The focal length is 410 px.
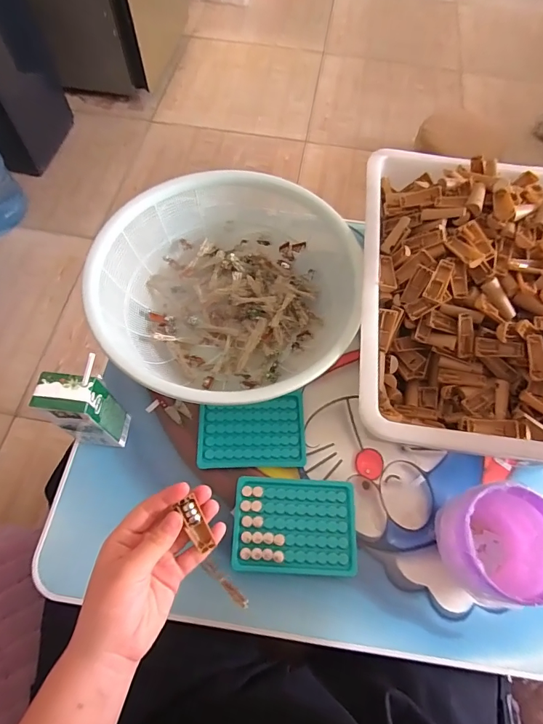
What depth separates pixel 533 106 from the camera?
5.401 ft

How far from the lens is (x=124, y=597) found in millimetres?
305

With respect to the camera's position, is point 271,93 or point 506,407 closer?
point 506,407

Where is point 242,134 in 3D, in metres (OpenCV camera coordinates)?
(-0.110, -0.860, 1.557)

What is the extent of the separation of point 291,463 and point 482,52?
2.194 meters

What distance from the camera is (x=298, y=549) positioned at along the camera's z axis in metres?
0.435

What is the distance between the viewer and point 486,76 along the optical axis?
175.1 centimetres

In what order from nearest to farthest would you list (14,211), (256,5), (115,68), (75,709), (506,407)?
1. (75,709)
2. (506,407)
3. (14,211)
4. (115,68)
5. (256,5)

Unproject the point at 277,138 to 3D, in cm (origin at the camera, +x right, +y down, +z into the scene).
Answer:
(2.2, -83.6, 153.7)

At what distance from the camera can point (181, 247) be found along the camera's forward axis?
59.2 cm

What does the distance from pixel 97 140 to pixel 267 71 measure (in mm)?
777

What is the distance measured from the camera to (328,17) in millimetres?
1926

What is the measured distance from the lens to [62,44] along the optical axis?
1.443 metres

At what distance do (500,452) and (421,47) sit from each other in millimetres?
2083

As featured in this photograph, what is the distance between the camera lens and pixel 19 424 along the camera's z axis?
1014 mm

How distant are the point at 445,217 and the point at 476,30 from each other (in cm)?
209.0

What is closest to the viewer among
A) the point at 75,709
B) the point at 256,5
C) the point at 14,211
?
the point at 75,709

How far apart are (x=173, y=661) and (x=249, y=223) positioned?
554 millimetres

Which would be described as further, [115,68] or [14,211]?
[115,68]

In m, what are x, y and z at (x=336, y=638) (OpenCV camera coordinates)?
(0.072, 0.310, 0.458)

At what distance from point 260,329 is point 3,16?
5.529 feet

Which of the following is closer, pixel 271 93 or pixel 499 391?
pixel 499 391

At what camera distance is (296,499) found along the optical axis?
45.7 centimetres
